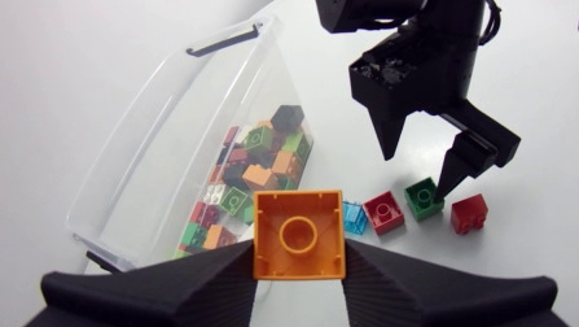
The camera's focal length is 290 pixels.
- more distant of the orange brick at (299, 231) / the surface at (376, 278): The orange brick at (299, 231).
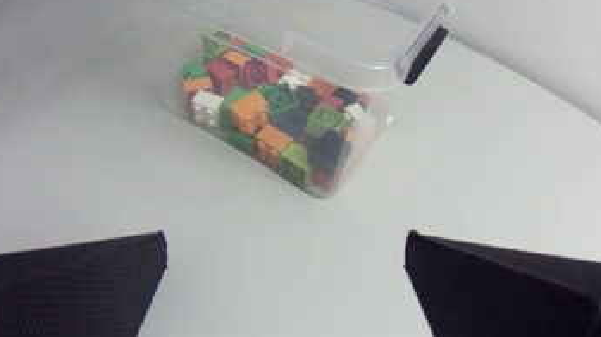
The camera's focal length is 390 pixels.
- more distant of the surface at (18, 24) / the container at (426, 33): The surface at (18, 24).
